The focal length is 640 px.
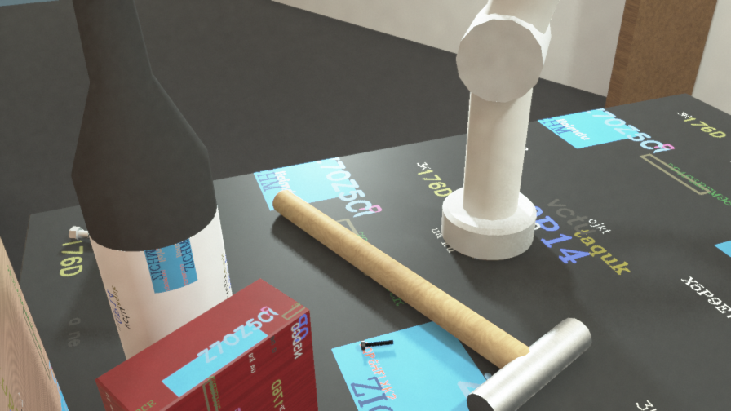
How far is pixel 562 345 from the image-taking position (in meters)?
0.463

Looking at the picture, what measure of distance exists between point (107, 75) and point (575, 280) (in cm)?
41.6

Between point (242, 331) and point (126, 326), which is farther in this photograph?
point (126, 326)

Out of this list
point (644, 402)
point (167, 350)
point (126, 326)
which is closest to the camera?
point (167, 350)

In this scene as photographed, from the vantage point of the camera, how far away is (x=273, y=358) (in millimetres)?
287

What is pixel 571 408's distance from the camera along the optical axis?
0.445 meters

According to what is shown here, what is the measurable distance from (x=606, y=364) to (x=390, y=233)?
23.5 cm

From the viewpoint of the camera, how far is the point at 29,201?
2.137 m

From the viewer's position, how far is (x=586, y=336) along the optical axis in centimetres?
47.5

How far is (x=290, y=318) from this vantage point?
0.289 m

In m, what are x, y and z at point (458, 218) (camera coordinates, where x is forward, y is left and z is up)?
(0.587, -0.085, -0.012)

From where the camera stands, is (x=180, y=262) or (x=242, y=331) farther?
(x=180, y=262)

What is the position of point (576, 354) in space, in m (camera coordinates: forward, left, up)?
(0.469, -0.154, -0.109)

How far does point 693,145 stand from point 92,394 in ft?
2.303

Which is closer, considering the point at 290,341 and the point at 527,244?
the point at 290,341

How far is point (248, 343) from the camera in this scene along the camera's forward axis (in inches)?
10.85

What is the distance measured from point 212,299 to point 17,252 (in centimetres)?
176.5

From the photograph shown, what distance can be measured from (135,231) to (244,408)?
0.405 feet

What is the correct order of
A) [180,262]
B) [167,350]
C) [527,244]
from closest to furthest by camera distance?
[167,350], [180,262], [527,244]

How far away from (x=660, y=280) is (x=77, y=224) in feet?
1.842

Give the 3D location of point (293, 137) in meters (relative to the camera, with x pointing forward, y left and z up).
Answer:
(2.510, 0.283, 0.267)

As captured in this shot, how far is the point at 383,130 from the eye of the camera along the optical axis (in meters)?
2.550

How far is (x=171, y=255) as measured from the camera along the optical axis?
364mm
